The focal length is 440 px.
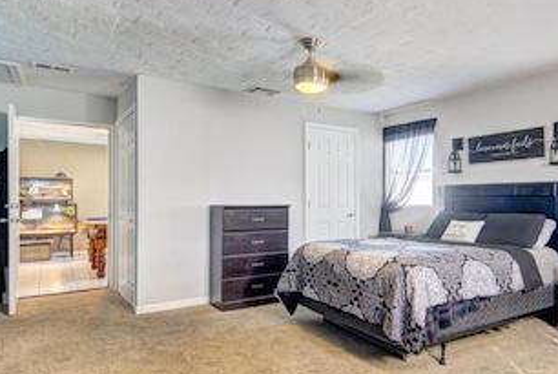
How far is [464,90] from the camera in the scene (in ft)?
15.6

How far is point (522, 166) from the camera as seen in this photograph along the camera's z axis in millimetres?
4141

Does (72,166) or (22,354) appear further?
(72,166)

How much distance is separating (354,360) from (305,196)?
2.96 metres

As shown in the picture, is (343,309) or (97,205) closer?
(343,309)

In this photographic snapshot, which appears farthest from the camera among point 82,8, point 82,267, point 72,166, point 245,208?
point 72,166

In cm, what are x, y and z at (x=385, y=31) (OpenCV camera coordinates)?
(85, -119, 324)

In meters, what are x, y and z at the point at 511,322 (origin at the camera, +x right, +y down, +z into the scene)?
(2.07, 1.20, 3.49)

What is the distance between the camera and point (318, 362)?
307cm

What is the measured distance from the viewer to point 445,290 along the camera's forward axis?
2855mm

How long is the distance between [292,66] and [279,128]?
1.46 m

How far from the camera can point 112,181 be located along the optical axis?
19.6 ft

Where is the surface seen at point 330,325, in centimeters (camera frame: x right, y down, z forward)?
(52, 126, 392)

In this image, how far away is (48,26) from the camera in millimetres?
3675

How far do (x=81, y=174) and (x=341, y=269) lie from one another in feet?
26.8

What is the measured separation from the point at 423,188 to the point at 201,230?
2805mm

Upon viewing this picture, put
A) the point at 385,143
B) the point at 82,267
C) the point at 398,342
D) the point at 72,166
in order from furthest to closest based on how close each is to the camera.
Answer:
the point at 72,166
the point at 82,267
the point at 385,143
the point at 398,342

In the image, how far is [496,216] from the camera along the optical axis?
4.11 meters

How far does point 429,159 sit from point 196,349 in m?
3.55

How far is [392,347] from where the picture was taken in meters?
2.96

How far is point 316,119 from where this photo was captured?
5.88 m

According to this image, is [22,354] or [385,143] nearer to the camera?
[22,354]

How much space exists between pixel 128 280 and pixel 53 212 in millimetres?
5220
